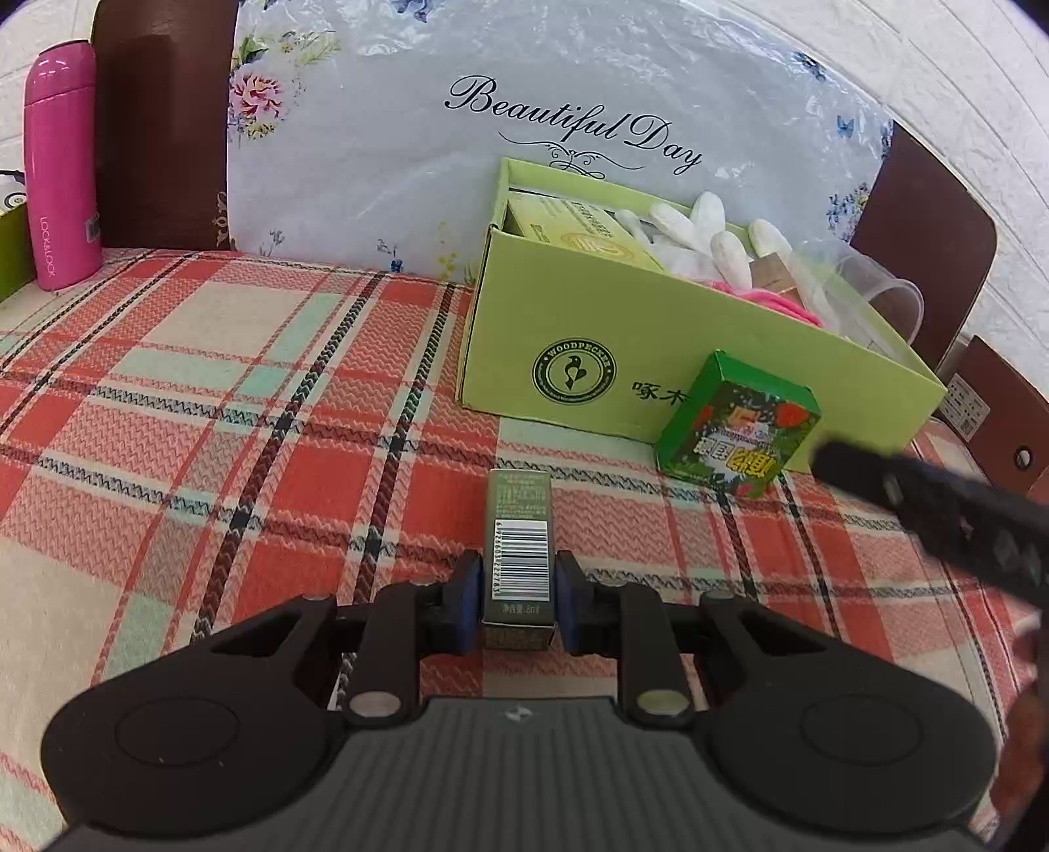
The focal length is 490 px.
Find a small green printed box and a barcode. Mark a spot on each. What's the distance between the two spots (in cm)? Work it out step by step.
Small green printed box: at (737, 419), depth ≈ 19.8 cm
Barcode: at (518, 544), depth ≈ 14.0 cm
Gap in the image plane ≈ 10.4 cm
Depth gap = 19.8 - 14.0 = 5.8 cm
Distance = √(gap in the image plane² + depth gap²) = √(10.4² + 5.8²) = 11.9 cm
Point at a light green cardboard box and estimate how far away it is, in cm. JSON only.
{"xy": [569, 341], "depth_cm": 19.6}
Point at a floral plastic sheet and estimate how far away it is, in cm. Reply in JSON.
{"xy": [558, 130], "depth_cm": 26.5}
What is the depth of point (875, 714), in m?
0.046
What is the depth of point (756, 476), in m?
0.220
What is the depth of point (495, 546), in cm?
13.9
